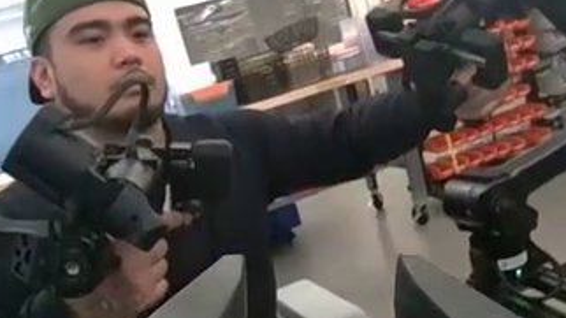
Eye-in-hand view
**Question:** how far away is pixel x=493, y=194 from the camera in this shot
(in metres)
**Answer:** about 0.657 metres

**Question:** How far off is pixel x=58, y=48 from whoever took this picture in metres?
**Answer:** about 0.757 metres

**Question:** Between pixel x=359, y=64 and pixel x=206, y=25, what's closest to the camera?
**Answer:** pixel x=359, y=64

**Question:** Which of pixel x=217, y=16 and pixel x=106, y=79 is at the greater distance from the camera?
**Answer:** pixel x=217, y=16

